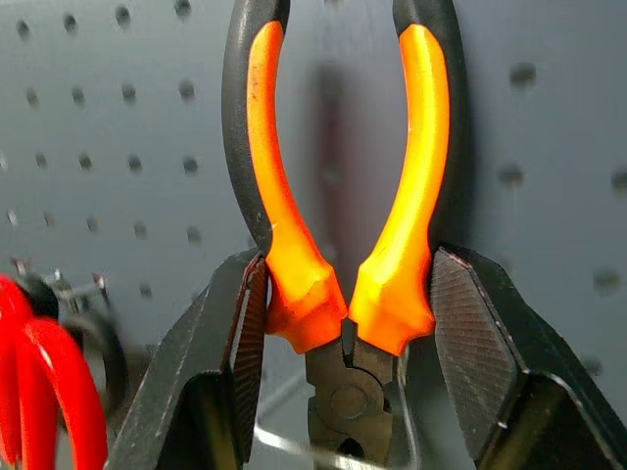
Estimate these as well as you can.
which nearer the spot at pixel (458, 364) vs the spot at pixel (171, 134)	the spot at pixel (458, 364)
which nearer the spot at pixel (468, 270) vs the spot at pixel (354, 212)	the spot at pixel (468, 270)
which nearer the spot at pixel (429, 98) vs the spot at pixel (225, 382)	the spot at pixel (225, 382)
camera range to the spot at pixel (418, 120)	8.4 cm
